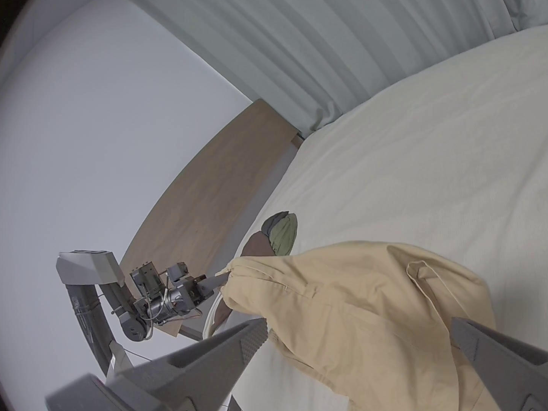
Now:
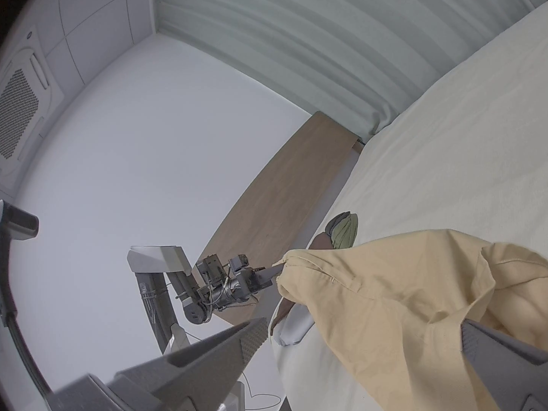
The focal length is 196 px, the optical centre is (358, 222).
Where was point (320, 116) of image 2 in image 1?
[261, 104]
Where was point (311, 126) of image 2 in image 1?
[250, 114]
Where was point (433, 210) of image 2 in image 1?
[377, 221]
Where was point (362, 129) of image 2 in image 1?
[303, 123]
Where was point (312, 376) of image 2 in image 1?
[264, 383]
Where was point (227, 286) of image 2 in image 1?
[167, 298]
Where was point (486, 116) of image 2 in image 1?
[431, 137]
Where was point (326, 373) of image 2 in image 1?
[280, 379]
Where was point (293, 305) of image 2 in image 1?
[232, 313]
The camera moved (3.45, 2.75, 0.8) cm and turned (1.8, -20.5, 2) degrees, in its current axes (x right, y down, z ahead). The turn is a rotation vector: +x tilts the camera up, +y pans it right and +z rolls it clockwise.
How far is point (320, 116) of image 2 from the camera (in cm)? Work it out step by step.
Same point in image 1: (261, 104)
Lens distortion: too large to triangulate
Depth by eye ≈ 137.9 cm
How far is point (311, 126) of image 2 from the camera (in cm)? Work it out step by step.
Same point in image 1: (250, 114)
Lens distortion: too large to triangulate
Depth by eye ≈ 132.8 cm
